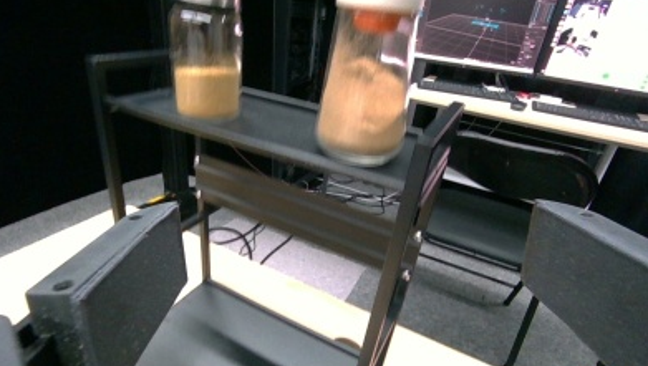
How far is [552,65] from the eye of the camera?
1892mm

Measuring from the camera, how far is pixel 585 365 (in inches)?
51.00

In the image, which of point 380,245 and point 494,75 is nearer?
point 380,245

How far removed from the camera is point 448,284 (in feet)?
5.286

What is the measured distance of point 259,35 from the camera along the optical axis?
4.722 ft

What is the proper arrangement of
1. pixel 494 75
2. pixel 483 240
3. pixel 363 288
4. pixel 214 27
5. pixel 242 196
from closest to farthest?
pixel 214 27, pixel 242 196, pixel 483 240, pixel 363 288, pixel 494 75

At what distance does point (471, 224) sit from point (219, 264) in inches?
35.17

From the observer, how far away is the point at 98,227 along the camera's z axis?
60.0 centimetres

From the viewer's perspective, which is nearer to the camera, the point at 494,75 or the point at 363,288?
the point at 363,288

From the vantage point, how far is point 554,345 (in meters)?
1.355

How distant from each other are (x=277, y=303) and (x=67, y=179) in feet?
4.374

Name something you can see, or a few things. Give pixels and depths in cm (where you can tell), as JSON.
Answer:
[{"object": "steel-lidded jar", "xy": [206, 62], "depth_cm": 33.2}, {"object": "corner post", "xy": [416, 206]}, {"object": "white-lidded jar", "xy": [367, 90]}]

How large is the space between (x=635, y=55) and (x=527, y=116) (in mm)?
626

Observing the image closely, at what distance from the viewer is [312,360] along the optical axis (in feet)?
1.355

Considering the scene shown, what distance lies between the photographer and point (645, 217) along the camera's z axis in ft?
6.478

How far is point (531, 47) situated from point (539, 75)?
154 millimetres

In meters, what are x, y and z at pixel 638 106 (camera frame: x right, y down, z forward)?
(1.594, -0.386, 1.839)

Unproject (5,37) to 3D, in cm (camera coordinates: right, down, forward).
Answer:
(-101.6, -46.6, 113.7)
